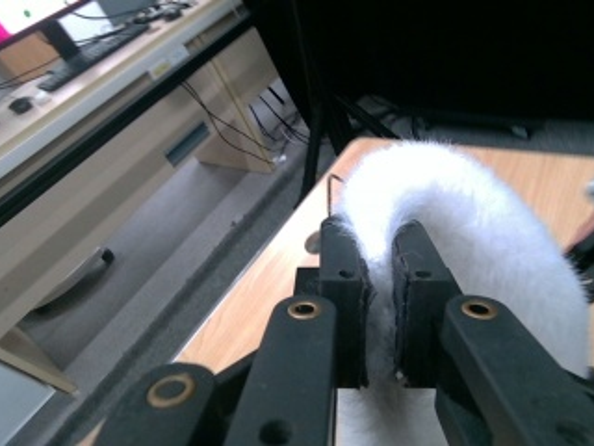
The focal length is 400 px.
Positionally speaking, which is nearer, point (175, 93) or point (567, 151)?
point (567, 151)

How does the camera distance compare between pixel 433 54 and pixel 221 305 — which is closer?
pixel 221 305

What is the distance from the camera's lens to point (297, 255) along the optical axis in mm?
610

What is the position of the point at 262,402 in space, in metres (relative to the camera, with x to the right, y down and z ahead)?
(-0.004, 0.023, 0.052)

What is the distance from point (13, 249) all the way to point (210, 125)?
0.777 metres

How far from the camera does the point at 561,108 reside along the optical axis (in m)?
1.290

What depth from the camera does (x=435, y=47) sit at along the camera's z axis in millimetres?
1378

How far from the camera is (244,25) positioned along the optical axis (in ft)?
4.069

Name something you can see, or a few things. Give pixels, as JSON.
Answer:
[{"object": "hat", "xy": [479, 231]}]

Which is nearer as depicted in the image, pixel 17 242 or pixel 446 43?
pixel 17 242

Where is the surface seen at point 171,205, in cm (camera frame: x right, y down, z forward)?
(-60.2, -8.5, 200.0)

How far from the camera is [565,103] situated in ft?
4.166

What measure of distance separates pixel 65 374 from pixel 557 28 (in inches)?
77.24

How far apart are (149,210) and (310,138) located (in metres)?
0.965

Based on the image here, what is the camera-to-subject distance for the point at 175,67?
1117 millimetres

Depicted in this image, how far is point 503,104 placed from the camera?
139.8 centimetres

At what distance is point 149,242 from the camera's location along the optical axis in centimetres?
185.4
